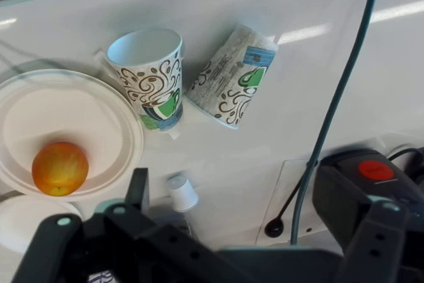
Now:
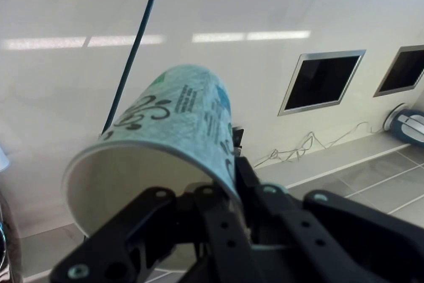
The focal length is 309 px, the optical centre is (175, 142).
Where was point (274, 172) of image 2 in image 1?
out of view
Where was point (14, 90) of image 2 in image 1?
[203, 126]
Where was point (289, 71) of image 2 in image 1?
out of view
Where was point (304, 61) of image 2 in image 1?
out of view
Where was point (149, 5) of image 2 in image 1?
[368, 4]
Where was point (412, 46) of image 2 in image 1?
out of view
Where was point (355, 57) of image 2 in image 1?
out of view
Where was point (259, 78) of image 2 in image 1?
out of view
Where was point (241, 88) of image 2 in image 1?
out of view
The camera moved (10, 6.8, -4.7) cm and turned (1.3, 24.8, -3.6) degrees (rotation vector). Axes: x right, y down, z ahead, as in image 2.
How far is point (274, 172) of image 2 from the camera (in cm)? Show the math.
Same point in image 1: out of view, so can't triangulate
Depth ≈ 105.2 cm
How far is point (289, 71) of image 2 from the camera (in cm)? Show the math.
Same point in image 1: out of view, so can't triangulate
Depth ≈ 81.7 cm
